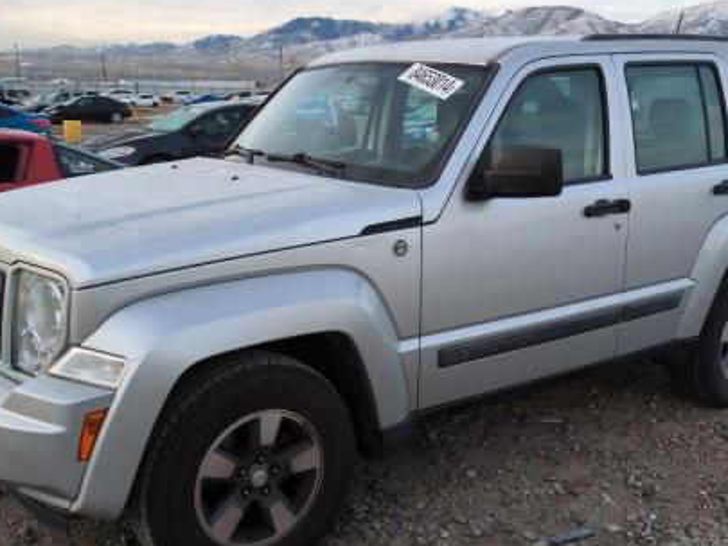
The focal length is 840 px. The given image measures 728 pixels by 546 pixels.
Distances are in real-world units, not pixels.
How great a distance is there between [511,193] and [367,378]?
0.88m

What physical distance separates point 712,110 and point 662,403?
1656mm

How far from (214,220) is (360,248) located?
529 millimetres

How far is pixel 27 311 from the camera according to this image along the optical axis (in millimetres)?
2785

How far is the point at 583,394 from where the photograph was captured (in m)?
4.92

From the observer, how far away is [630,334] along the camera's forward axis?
4025mm

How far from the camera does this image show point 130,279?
8.58ft

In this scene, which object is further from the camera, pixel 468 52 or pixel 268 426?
pixel 468 52

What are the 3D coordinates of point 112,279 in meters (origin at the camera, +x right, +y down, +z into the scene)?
(-0.78, 0.02, 2.58)

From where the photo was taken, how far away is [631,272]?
12.9 ft

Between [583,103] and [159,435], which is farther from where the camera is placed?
[583,103]

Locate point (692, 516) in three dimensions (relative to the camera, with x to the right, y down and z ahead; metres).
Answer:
(1.42, 1.05, 3.63)

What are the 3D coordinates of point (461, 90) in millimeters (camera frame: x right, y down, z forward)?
(406, -763, 3518)

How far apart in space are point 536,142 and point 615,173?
0.46 metres

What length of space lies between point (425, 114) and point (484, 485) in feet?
5.58

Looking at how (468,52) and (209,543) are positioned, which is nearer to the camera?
(209,543)

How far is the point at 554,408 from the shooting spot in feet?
15.4

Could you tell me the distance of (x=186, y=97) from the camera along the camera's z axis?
6256 centimetres

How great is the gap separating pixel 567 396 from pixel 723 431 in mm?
845

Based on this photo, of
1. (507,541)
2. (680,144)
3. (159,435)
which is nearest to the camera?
(159,435)

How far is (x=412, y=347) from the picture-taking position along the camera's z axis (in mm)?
3235

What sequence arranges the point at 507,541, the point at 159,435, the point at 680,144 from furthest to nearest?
the point at 680,144 > the point at 507,541 > the point at 159,435

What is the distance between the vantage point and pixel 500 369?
355cm
